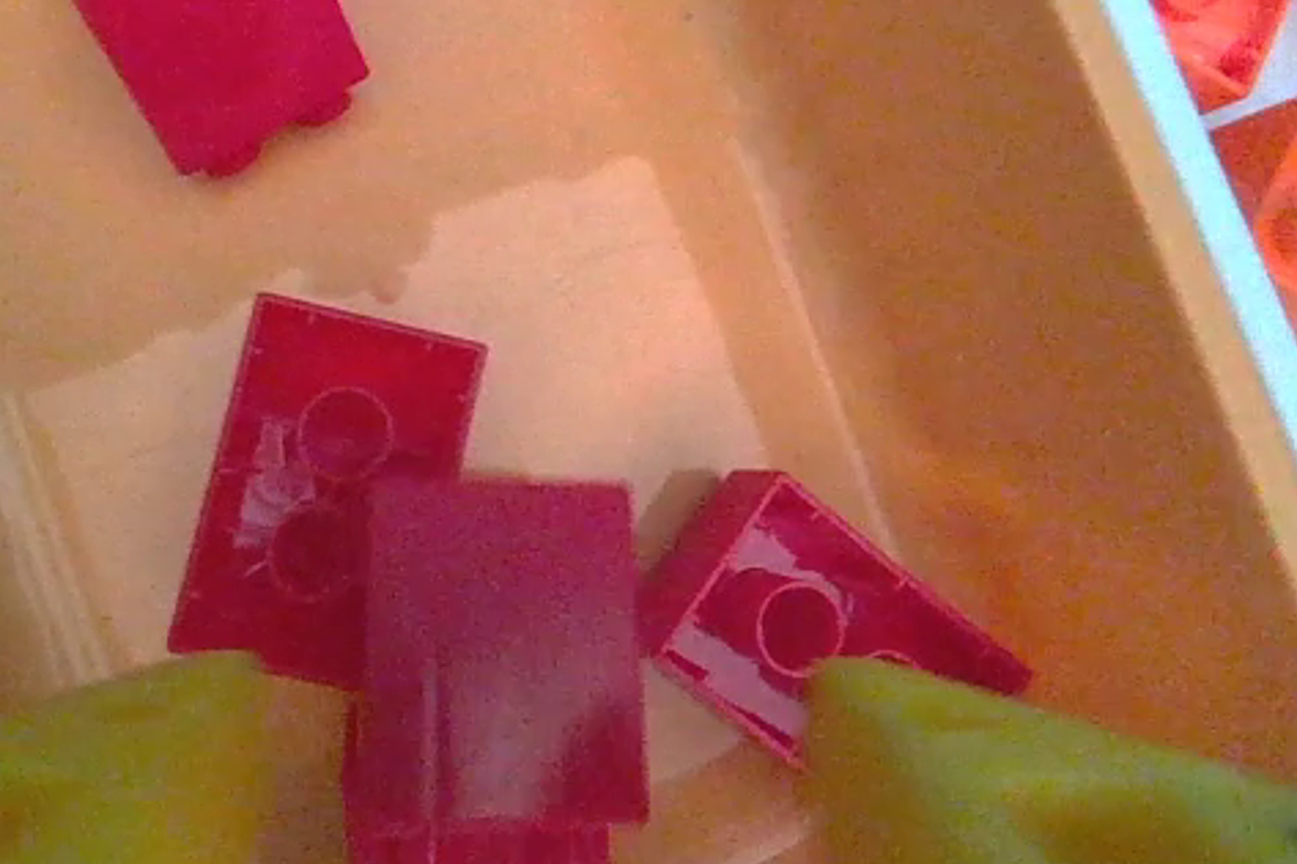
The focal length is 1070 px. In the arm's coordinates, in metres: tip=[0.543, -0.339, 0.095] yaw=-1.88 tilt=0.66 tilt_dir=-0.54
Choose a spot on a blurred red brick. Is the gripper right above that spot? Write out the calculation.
Blurred red brick: at (497, 648)
Going straight down, the gripper lands at: (498, 668)
Gap right in the image ≈ 0.000 m
Gap up in the image ≈ 0.002 m
Image right, in the arm's axes = (cos(yaw), sin(yaw)) = (cos(-1.88), sin(-1.88)) = (-0.304, -0.953)
Image up, in the arm's axes = (-sin(yaw), cos(yaw)) = (0.953, -0.304)
Move = gap right × image right + gap up × image up = 0.000 × (-0.304, -0.953) + 0.002 × (0.953, -0.304) = (0.002, -0.001) m
Goal = tip + move = (0.543, -0.339) + (0.002, -0.001) = (0.545, -0.340) m
Distance to move = √(0.002² + (-0.001)²) = 0.002 m
Lined up (within 0.02 m)? 0.002 < 0.02, so yes
